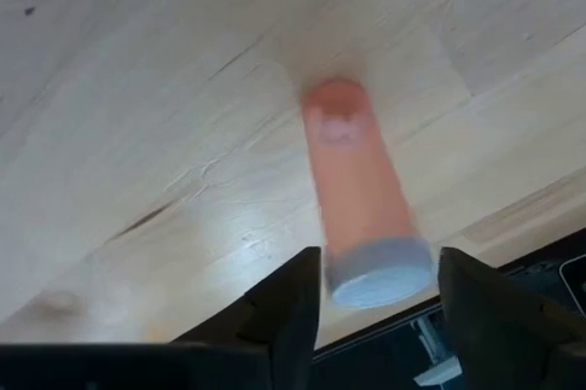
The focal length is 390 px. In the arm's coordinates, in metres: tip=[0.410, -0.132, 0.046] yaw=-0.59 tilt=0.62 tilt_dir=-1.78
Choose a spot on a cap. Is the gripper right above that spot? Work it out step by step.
Cap: at (376, 275)
Spot straight below the gripper: (380, 264)
Offset right in the image ≈ -0.006 m
Offset up in the image ≈ 0.016 m, ignoring height (the point only appears below the landing spot because of the viewpoint)
Image right, in the arm's axes = (cos(yaw), sin(yaw)) = (cos(-0.59), sin(-0.59)) = (0.831, -0.556)
Image up, in the arm's axes = (-sin(yaw), cos(yaw)) = (0.556, 0.831)
Move = offset right × image right + offset up × image up = -0.006 × (0.831, -0.556) + 0.016 × (0.556, 0.831) = (0.004, 0.017) m
Goal = tip + move = (0.410, -0.132) + (0.004, 0.017) = (0.414, -0.115) m
Distance to move = √(0.004² + 0.017²) = 0.017 m
Lined up (within 0.02 m)? 0.017 < 0.02, so yes
